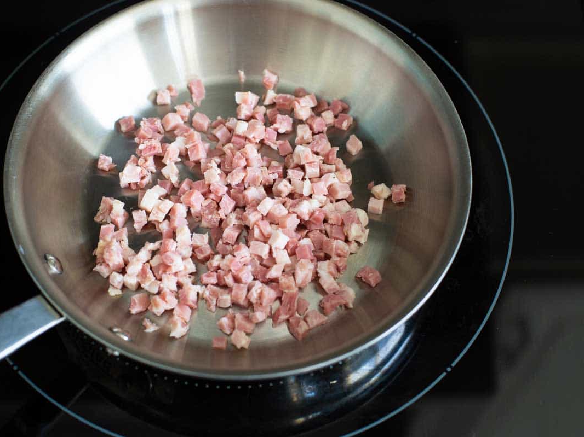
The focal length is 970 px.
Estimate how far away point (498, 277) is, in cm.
51.1
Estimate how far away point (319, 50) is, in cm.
58.5
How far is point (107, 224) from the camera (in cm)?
53.8
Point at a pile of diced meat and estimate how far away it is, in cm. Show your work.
Location: (238, 214)
Edges: (96, 256), (404, 185)
Span in the image = √((404 − 96)² + (256 − 185)²) = 316 px
True span ≈ 17.5 cm
Depth = focal length × true span / span in the image = 970 × 17.5 / 316 = 53.7 cm
